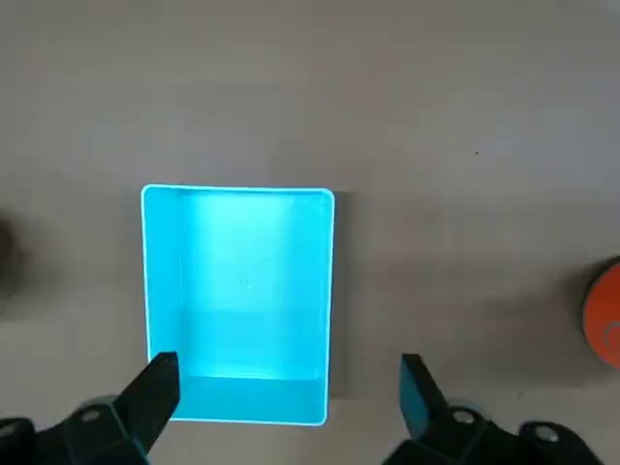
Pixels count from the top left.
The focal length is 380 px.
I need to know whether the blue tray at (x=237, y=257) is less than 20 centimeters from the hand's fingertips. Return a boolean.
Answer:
False
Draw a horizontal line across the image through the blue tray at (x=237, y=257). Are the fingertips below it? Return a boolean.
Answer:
True
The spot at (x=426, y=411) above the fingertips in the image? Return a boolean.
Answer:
False
